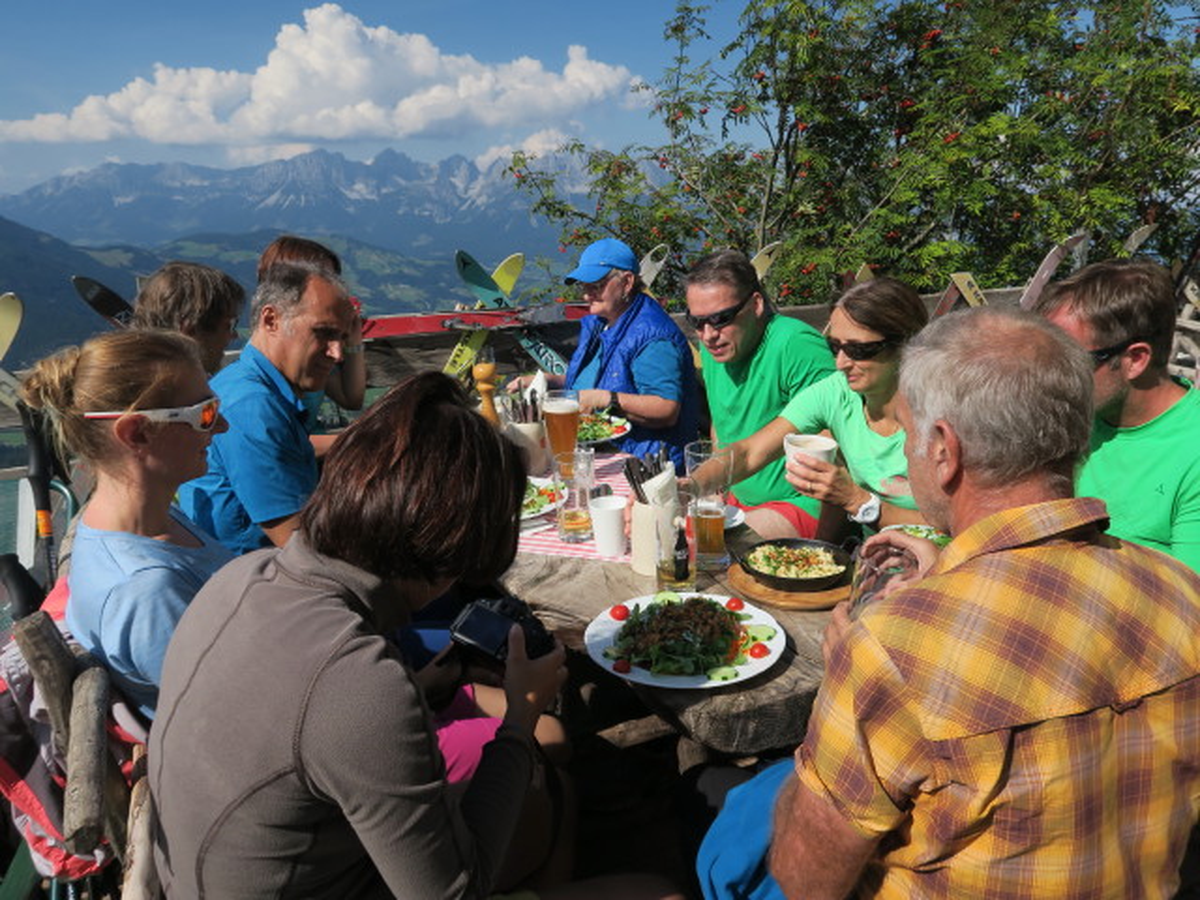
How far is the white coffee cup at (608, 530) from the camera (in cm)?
272.7
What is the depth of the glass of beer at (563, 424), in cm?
359.4
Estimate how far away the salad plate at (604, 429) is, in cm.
406.6
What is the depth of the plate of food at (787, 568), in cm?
243.2
